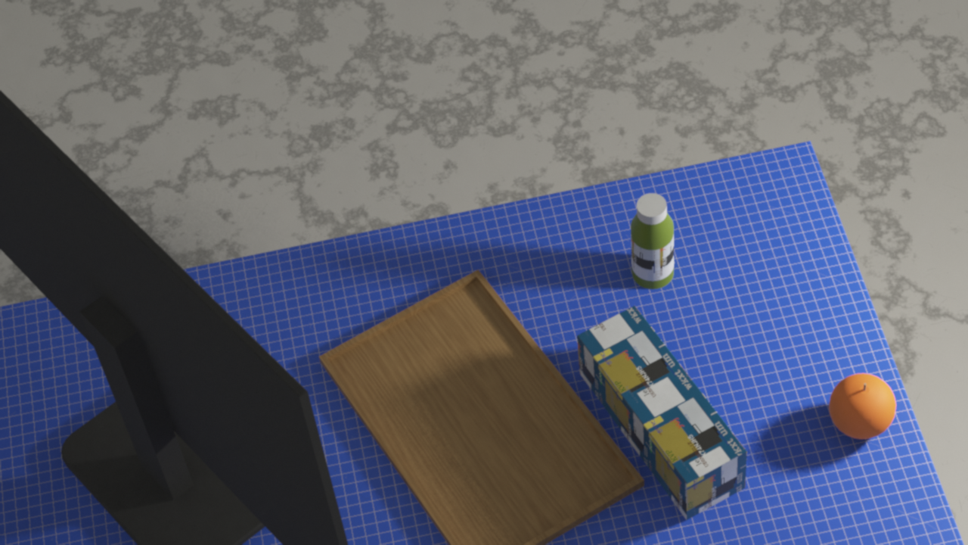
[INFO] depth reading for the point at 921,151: 3.12 metres
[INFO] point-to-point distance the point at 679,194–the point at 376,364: 0.38 metres
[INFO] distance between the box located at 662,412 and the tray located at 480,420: 0.20 metres
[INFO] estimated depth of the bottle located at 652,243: 2.15 metres
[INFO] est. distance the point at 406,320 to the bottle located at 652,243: 0.27 metres
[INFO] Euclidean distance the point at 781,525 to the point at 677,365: 0.18 metres
